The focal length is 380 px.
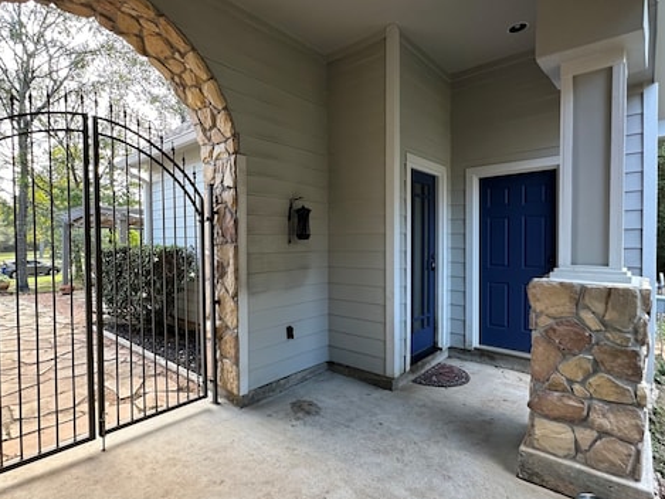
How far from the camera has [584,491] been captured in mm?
2120

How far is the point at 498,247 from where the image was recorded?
4.37m

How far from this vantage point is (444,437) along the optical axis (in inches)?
106

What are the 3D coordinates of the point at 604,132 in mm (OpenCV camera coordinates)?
(1485, -645, 2256)

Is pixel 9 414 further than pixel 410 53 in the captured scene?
No

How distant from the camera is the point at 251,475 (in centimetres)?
218

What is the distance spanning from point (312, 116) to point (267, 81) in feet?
1.96

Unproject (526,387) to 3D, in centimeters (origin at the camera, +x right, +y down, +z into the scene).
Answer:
(173, 124, 363)

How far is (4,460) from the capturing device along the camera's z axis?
7.31ft

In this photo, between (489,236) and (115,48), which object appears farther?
(115,48)

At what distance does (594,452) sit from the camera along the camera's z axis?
2138 mm

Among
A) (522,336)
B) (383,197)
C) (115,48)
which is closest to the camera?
(383,197)

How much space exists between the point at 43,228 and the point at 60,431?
32.1 ft

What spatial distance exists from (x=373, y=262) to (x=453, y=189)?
1584 millimetres

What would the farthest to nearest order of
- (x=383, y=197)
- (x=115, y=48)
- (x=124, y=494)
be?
(x=115, y=48) > (x=383, y=197) > (x=124, y=494)

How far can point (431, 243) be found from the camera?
4.34 m

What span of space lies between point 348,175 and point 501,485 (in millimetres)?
2671

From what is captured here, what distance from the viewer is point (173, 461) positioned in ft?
7.47

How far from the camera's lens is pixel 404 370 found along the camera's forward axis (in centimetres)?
366

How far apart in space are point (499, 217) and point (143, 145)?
20.6 ft

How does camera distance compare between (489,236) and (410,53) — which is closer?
(410,53)

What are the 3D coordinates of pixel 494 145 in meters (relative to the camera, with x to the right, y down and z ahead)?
(1.71, -1.12, 4.29)

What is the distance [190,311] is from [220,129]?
354 centimetres
